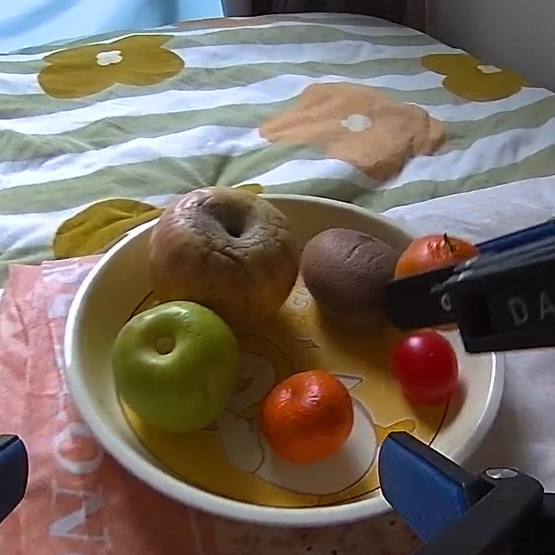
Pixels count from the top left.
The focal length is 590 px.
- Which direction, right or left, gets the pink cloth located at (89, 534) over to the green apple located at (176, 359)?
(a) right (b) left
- a
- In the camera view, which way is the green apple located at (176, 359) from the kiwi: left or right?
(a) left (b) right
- a
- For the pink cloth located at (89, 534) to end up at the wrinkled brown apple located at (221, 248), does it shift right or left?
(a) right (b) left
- a
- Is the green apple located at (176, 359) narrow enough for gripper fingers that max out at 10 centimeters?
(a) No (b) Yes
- b
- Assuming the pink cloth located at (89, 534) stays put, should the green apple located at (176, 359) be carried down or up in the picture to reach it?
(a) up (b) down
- b
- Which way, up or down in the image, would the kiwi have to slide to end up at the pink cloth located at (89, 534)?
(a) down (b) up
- a
